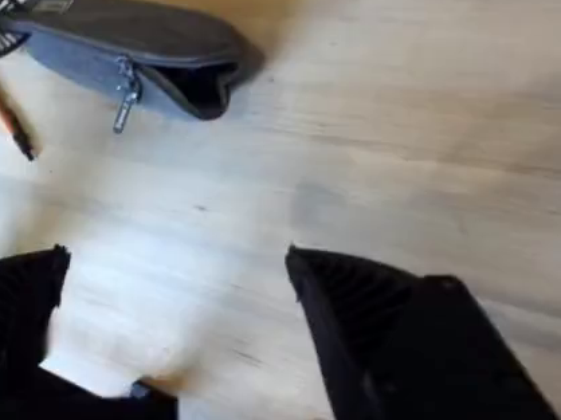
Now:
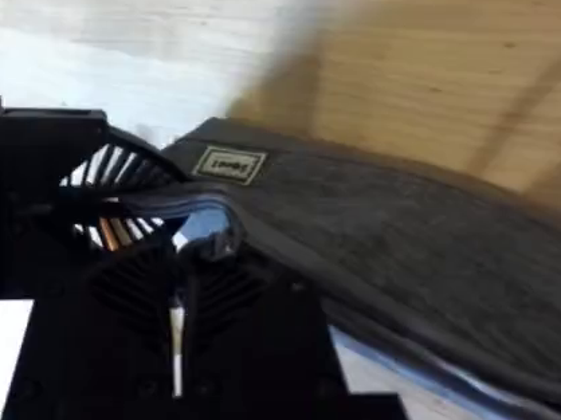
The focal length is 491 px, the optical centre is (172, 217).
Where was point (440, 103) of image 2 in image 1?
out of view
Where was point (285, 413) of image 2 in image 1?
on the gripper
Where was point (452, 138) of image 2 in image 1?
out of view
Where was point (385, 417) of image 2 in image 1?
on the gripper
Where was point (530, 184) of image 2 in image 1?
out of view
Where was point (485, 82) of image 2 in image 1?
out of view
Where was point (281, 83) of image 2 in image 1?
out of view
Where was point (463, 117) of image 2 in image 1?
out of view
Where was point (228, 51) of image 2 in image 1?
out of view
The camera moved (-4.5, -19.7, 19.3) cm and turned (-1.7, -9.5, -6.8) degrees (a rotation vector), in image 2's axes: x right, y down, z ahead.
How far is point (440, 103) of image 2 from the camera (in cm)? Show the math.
Match in image 1: out of view, so can't triangulate
Depth ≈ 22.6 cm
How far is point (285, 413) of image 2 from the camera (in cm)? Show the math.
Match in image 1: it moves with the camera, so can't triangulate
Depth ≈ 10.1 cm
